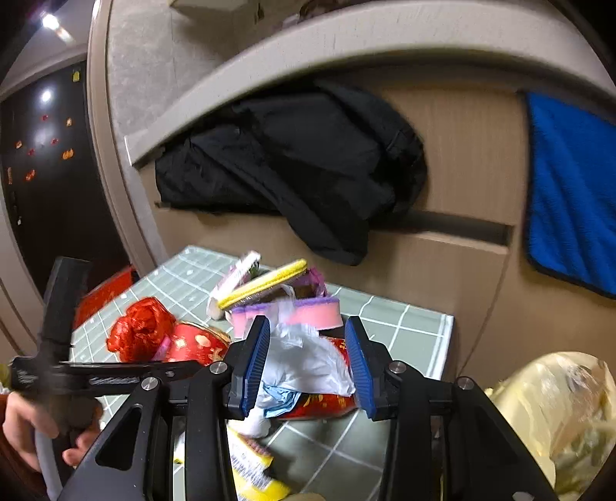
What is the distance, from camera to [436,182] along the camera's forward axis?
0.638 ft

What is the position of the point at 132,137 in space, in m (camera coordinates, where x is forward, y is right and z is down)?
(0.569, -0.600, -0.427)

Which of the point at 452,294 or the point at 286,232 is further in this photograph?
the point at 286,232

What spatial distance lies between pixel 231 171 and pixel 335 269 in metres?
0.207

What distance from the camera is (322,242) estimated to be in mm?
289

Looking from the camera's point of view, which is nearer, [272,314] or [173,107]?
[272,314]

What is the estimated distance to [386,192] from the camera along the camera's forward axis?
209 millimetres

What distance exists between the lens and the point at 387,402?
6.4cm

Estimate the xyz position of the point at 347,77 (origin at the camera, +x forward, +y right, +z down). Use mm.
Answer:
(184, 42, -186)

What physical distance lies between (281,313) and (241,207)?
0.232 meters

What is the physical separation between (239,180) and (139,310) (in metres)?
0.231

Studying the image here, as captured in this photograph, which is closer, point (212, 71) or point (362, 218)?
point (362, 218)

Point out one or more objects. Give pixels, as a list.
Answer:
- blue towel [569, 192]
- pale yellow bag [558, 416]

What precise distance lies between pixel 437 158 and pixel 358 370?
0.645 ft

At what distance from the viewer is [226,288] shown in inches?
11.94

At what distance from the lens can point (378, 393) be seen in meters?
0.068

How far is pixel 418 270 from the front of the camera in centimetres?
25.2

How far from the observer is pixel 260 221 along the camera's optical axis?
0.375 meters
